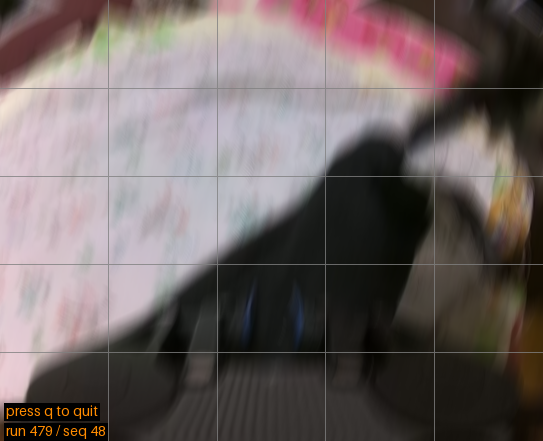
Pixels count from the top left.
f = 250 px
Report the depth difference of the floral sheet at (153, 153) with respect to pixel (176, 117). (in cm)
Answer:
-3.9 cm
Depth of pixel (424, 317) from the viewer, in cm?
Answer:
18.0 cm
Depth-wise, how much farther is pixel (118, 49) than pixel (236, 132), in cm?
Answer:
10.1 cm
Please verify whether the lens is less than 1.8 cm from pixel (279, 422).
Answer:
no
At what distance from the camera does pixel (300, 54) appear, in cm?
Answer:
43.3 cm
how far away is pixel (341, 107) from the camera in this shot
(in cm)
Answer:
34.3 cm
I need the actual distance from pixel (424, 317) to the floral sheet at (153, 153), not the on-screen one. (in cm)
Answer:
30.9 cm
